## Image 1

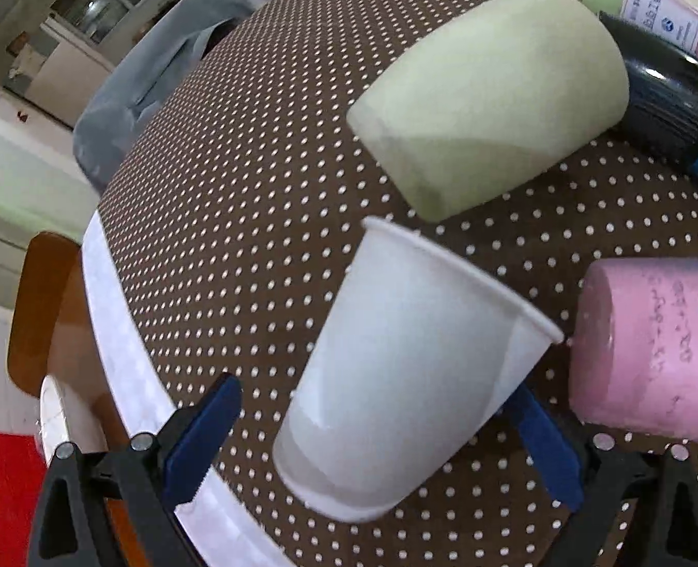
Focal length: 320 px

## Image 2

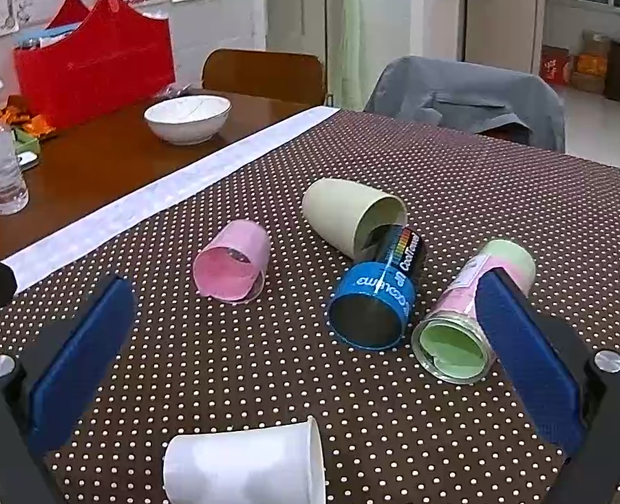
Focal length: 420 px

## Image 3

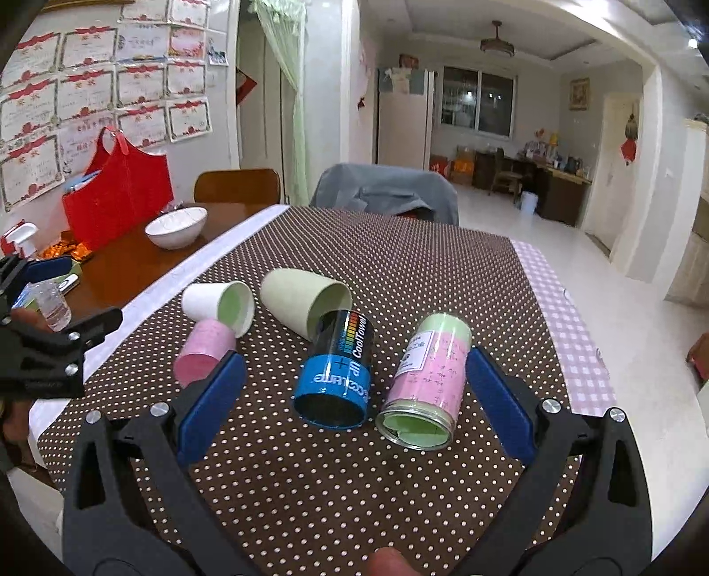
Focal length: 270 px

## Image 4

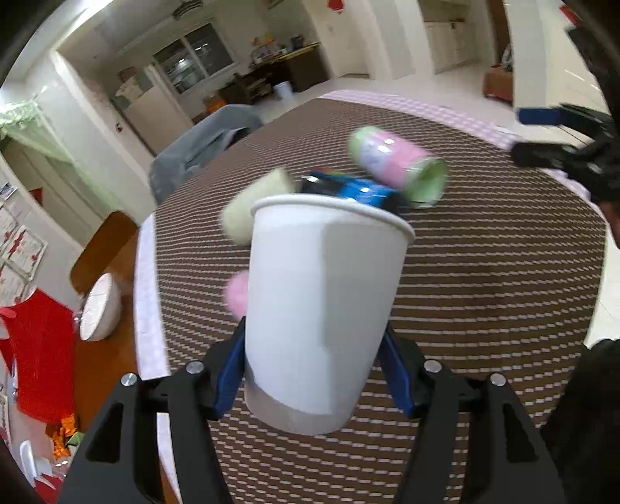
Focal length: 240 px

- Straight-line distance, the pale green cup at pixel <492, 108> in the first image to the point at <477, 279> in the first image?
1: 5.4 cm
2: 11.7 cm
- 1: 5.4 cm
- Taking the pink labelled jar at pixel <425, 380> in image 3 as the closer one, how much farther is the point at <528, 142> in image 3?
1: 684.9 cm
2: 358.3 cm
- 2: 358.3 cm
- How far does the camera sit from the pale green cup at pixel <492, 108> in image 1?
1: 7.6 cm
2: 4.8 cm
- 1: 7.6 cm
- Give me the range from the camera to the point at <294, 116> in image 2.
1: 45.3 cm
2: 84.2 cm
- 2: 84.2 cm
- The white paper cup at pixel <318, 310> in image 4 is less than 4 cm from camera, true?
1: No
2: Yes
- 1: No
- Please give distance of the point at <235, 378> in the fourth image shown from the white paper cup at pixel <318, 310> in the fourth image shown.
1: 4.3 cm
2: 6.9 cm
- 1: 4.3 cm
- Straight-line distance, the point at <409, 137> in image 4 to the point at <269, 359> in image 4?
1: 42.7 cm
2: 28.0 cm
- 1: 42.7 cm
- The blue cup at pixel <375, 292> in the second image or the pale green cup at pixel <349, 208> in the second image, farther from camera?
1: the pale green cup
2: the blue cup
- 1: the pale green cup
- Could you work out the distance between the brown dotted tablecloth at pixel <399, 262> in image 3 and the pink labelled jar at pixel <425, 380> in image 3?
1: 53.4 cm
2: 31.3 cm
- 2: 31.3 cm
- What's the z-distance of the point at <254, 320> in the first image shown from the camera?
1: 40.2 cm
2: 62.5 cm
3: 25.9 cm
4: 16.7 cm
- 4: 16.7 cm
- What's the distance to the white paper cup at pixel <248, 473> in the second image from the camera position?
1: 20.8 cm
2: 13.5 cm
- 1: 20.8 cm
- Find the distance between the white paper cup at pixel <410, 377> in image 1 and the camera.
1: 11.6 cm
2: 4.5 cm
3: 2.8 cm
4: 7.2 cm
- 4: 7.2 cm
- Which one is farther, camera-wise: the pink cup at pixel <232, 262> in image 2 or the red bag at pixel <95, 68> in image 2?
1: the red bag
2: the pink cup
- 1: the red bag
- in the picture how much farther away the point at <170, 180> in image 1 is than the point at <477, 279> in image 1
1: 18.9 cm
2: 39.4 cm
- 1: 18.9 cm
